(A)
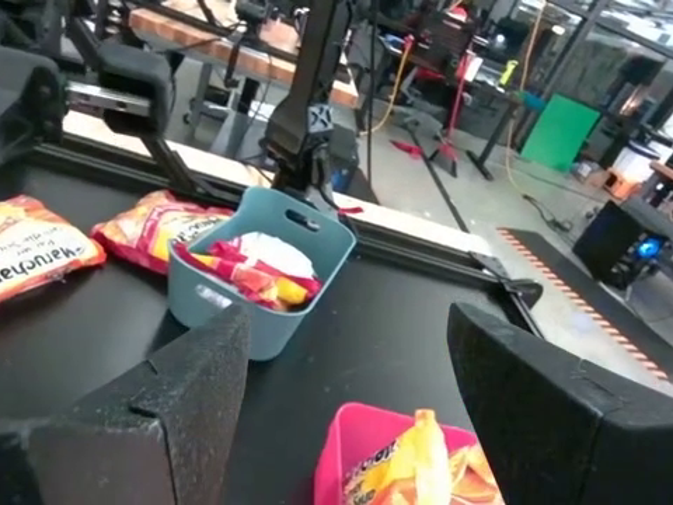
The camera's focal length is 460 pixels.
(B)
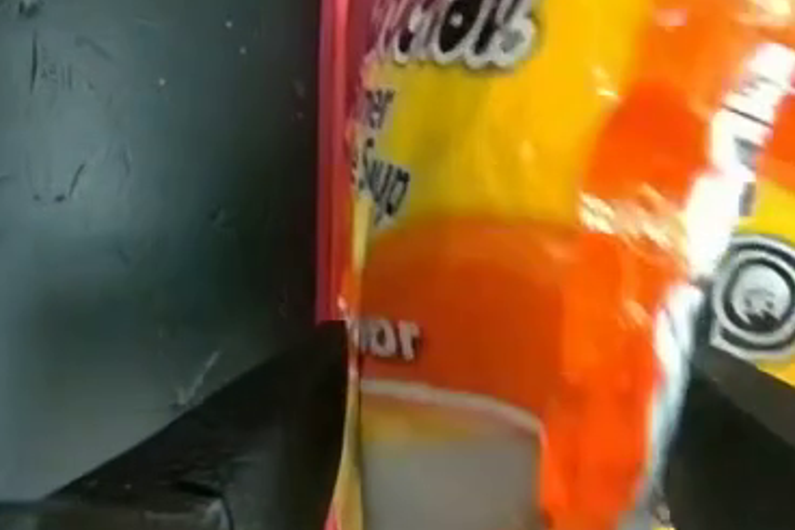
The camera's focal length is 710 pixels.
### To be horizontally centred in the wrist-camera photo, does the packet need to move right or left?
Left

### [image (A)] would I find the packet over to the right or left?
Left

